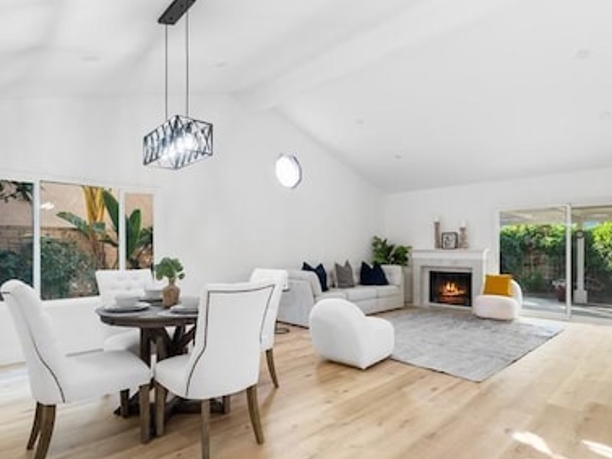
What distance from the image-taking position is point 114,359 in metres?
2.57

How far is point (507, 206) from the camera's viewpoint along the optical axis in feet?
22.7

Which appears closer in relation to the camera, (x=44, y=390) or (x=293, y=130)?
(x=44, y=390)

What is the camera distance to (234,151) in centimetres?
626

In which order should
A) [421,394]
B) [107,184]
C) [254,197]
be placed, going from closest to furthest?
[421,394] → [107,184] → [254,197]

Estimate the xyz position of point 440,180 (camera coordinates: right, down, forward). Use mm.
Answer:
(2597, -909, 7599)

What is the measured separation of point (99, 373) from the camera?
2.33m

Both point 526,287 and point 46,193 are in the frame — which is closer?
point 46,193

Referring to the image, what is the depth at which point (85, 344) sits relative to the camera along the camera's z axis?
4.64 metres

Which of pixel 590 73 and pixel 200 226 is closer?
pixel 590 73

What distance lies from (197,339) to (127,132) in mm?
3721

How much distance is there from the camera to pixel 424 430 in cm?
247

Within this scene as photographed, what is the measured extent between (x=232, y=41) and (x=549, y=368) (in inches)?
169

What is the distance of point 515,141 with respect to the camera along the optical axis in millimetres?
5799

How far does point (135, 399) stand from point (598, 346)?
489 centimetres

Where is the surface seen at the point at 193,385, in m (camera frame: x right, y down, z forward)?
(-0.61, 0.86, 2.24)

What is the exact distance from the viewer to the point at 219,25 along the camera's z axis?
350 cm

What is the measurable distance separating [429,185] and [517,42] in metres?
4.05

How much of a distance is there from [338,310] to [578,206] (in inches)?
189

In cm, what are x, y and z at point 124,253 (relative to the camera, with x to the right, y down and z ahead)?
(-217, 31, 509)

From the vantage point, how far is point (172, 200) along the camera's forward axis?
18.1 ft

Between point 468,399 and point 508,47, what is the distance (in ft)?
11.5

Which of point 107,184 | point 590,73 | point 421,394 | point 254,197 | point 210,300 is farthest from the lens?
point 254,197
